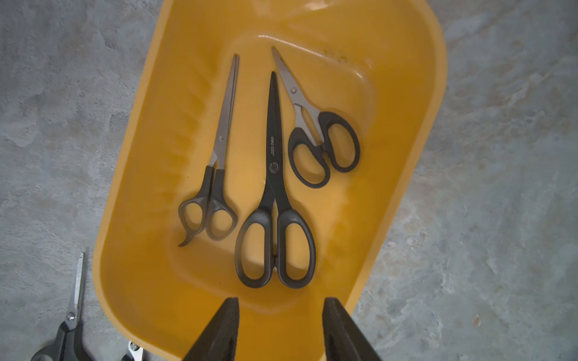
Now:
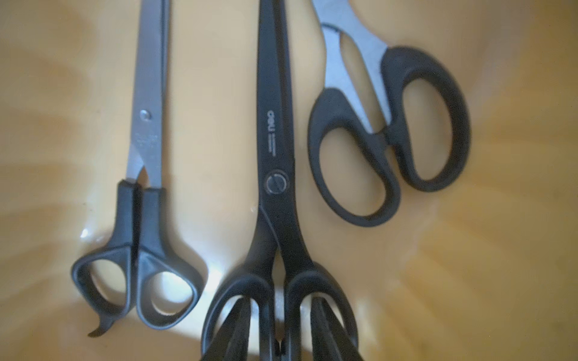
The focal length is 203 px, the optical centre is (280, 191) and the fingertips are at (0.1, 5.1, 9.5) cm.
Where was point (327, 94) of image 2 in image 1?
[296, 129]
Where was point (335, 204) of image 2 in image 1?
[301, 178]
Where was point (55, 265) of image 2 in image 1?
[172, 204]
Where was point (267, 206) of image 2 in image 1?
[270, 179]
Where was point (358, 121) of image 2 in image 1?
[309, 141]
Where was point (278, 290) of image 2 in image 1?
[274, 221]
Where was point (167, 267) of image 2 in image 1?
[223, 207]
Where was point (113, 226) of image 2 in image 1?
[200, 186]
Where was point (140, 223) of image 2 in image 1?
[213, 185]
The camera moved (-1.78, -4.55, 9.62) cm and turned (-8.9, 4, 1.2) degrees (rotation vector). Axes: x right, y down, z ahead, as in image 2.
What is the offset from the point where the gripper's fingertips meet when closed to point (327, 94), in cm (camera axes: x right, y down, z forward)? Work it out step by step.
In image 1: (296, 129)
Lens distortion: small
With the camera's turn undone = (296, 129) rotated by (8.9, -4, -1.2) degrees = (281, 93)
Parallax in x = 281 - 327 = -46 px
Pixels from centre = 281 - 280 = 1 px
Depth = (focal length * move right - pixels from centre * move ahead) / parallax = (203 * (-1.78) - 1 * 9.62) / (-46) = (-361.34 - 9.62) / (-46) = -370.96 / (-46) = 8.1 cm
Right of the camera ≈ 1.9 cm
Down from the camera ≈ -3.6 cm
Offset = (right, down, depth) - fingertips = (1.9, -3.6, 8.1) - (0.1, 5.1, 9.5) = (1.8, -8.7, -1.4) cm
Between the fingers? no
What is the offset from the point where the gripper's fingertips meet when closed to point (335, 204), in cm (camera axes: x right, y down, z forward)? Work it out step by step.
In image 1: (301, 178)
Lens distortion: small
With the camera's turn undone = (301, 178) rotated by (8.9, -4, -1.2) degrees = (286, 146)
Parallax in y = 146 - 204 = -58 px
Pixels from centre = 146 - 191 = -45 px
Depth = (focal length * move down - pixels from centre * move ahead) / parallax = (203 * (-4.55) - (-45) * 9.62) / (-58) = (-923.65 - (-432.9)) / (-58) = -490.75 / (-58) = 8.5 cm
Right of the camera = (x - centre x) * depth / focal length = (335 - 280) * 8.5 / 203 = 2.3 cm
Down from the camera = (y - centre y) * depth / focal length = (204 - 191) * 8.5 / 203 = 0.5 cm
Offset = (right, down, depth) - fingertips = (2.3, 0.5, 8.5) - (0.1, 5.1, 9.5) = (2.2, -4.6, -1.0) cm
Between the fingers? no
